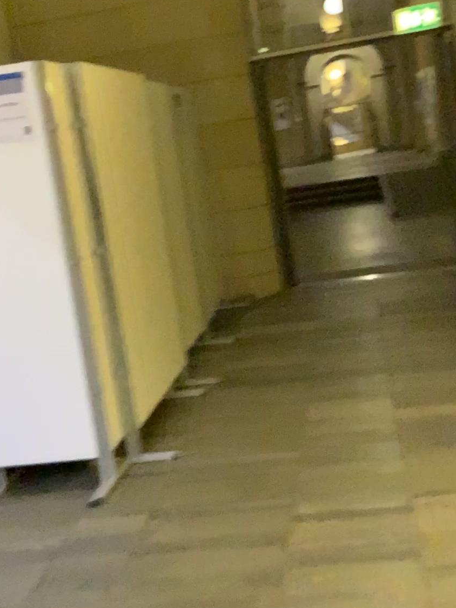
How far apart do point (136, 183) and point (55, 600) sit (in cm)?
234

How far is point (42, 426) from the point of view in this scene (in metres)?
4.00

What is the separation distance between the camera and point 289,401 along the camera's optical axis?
15.6 ft

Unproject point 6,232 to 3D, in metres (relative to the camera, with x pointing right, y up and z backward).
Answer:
(-0.99, 0.32, -3.82)

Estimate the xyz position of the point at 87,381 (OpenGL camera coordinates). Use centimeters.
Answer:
(-64, -35, -395)

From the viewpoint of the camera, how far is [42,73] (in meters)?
3.78

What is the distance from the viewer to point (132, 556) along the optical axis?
3267mm

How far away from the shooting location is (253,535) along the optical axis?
3.28 metres

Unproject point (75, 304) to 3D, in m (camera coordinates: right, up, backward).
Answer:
(-0.69, 0.00, -3.89)

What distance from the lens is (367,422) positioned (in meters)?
4.27

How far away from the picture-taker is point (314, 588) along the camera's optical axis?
2865mm

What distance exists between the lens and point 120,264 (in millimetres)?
4333

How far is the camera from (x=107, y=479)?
393 centimetres
